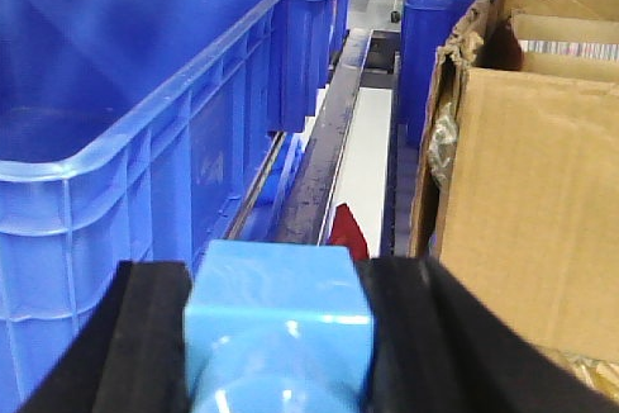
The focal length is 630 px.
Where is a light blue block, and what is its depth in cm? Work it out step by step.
Position in the image: (277, 341)
Edges: (185, 350), (372, 350)
Span in pixels = 372 - 185 = 187 px
Physical span ≈ 2.8 cm
Depth = focal length * physical span / span in pixels = 630 * 2.8 / 187 = 9.4 cm
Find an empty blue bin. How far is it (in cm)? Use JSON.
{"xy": [34, 143], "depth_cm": 65.8}
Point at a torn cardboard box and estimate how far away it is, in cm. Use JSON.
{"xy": [561, 183], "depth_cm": 30.2}
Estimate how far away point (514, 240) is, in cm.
31.9
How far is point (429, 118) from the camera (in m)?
0.329
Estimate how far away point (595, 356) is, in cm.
33.0
